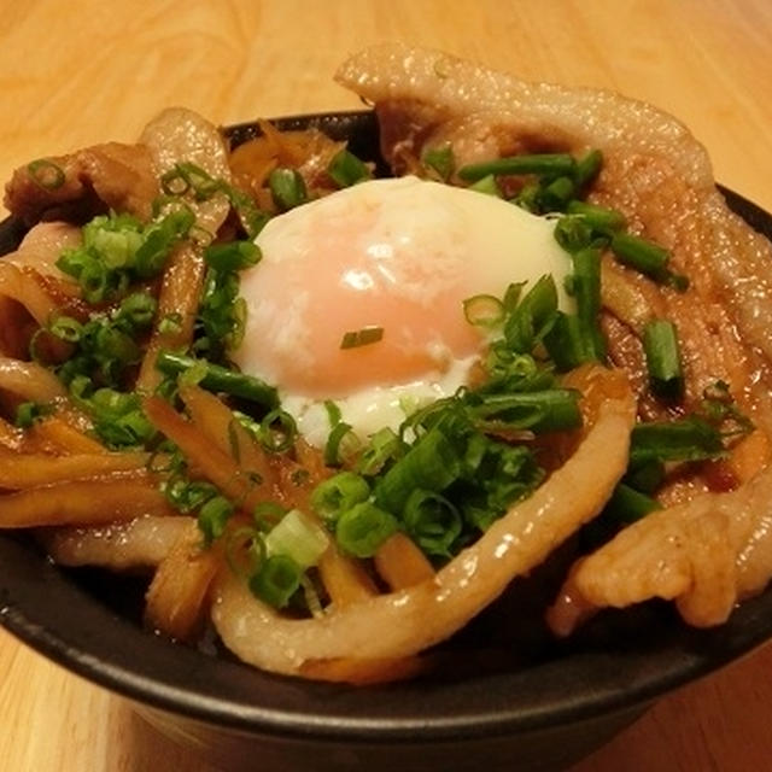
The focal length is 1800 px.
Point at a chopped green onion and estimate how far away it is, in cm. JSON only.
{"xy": [220, 379], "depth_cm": 30.9}
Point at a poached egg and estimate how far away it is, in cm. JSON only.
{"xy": [384, 292], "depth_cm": 31.7}
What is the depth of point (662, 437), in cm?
29.6
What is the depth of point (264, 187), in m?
0.357
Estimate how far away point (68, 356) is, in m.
0.318
